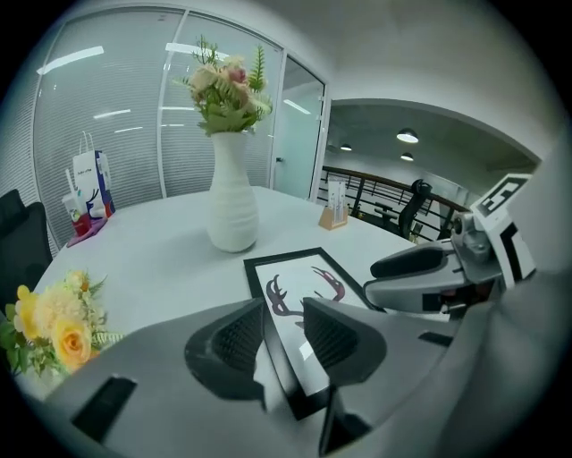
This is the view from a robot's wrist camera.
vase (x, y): (232, 201)
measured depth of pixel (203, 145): 939 millimeters
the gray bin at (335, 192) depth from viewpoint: can't see any gray bin
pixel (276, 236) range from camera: 316 millimeters
